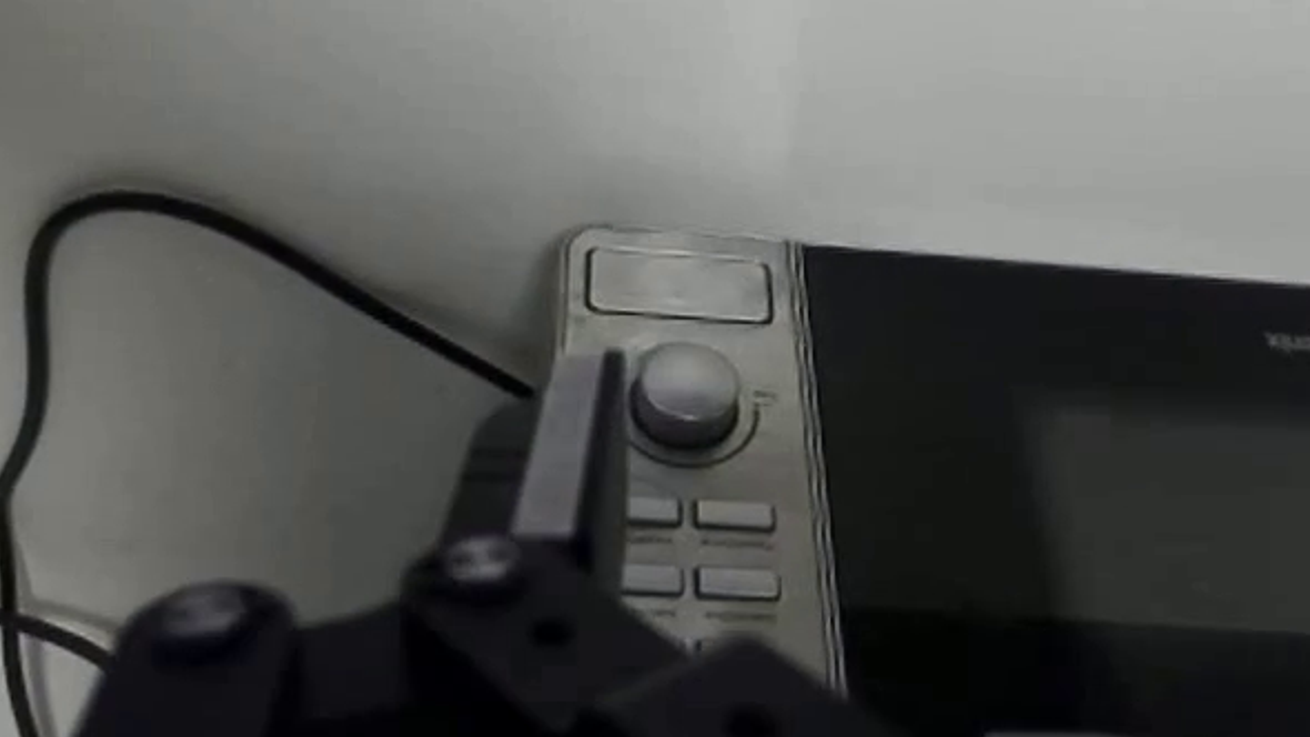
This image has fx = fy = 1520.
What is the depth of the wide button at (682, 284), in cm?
49.6
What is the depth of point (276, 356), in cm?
56.5
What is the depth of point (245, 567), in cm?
66.8
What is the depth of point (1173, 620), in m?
0.442
